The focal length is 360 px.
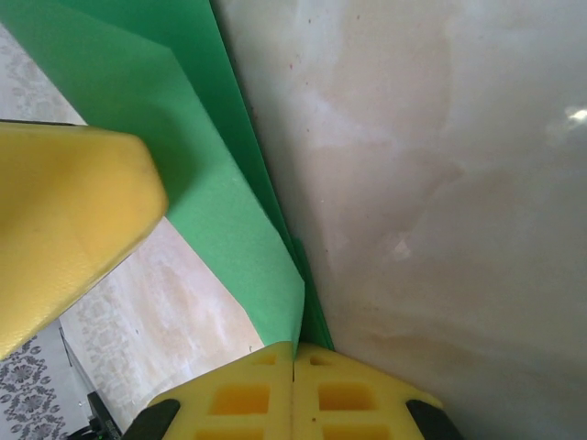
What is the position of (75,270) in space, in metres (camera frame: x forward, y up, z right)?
(0.062, -0.008, -0.038)

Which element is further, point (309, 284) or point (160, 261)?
point (160, 261)

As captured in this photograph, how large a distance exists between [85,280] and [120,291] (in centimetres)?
17.1

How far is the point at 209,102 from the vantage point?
8.3cm

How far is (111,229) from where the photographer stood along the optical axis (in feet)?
0.207

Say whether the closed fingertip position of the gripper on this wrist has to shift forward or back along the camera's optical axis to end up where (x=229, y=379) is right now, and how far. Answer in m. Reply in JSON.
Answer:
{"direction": "back", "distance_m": 0.023}

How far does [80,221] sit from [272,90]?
4.6 cm

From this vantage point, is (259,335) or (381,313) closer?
(381,313)

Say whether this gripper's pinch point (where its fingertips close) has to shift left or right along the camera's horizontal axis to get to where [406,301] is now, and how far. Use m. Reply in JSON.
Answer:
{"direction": "right", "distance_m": 0.020}

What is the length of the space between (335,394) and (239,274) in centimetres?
3.7

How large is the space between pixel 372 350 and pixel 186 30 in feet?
0.267

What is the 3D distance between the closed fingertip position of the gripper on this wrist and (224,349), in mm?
45

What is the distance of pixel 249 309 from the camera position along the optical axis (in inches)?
3.89

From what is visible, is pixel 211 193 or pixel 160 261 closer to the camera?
pixel 211 193

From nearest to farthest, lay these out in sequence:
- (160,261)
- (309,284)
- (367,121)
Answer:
(367,121), (309,284), (160,261)

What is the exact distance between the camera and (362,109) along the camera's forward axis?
0.204ft

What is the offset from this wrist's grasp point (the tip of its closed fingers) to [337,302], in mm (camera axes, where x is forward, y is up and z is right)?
(-15, 18, 9)

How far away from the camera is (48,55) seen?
70 mm

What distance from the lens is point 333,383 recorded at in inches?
2.74

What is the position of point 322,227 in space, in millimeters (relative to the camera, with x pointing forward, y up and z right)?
(77, -1, 6)

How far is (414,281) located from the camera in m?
0.063

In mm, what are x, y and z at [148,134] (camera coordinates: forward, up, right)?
(76, 19, -31)

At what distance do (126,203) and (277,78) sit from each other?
40mm

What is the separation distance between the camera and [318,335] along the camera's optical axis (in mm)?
85

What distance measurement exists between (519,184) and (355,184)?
27 millimetres

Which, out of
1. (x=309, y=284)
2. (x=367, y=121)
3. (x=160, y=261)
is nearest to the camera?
(x=367, y=121)

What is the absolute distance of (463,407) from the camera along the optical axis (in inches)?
2.44
